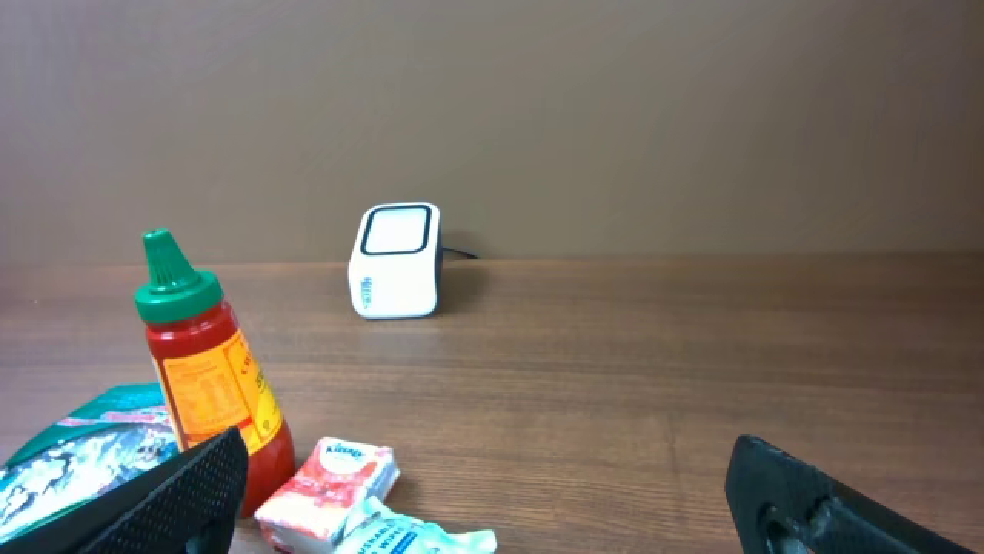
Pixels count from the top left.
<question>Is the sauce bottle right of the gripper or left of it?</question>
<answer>left</answer>
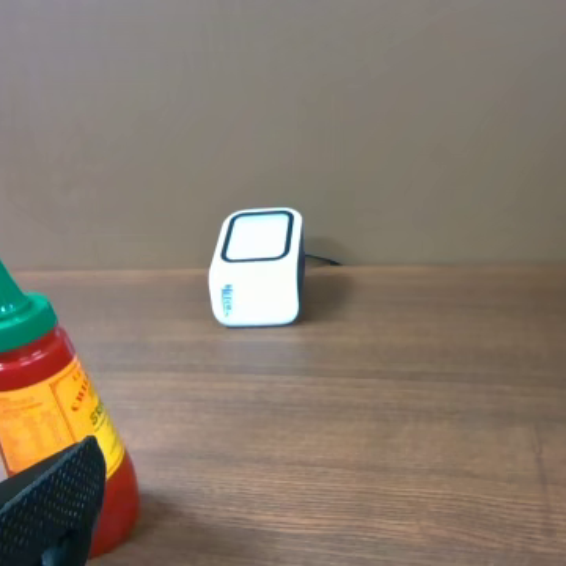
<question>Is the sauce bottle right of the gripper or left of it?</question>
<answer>left</answer>
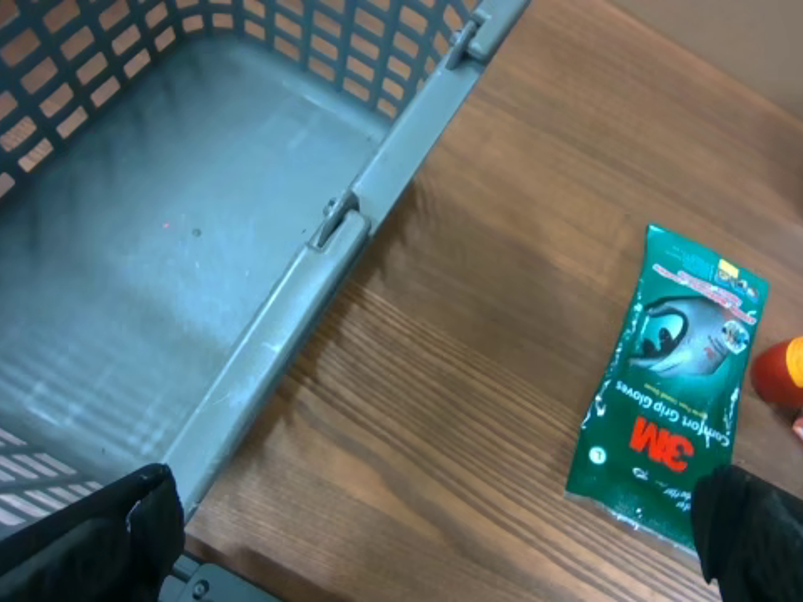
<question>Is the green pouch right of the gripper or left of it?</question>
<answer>right</answer>
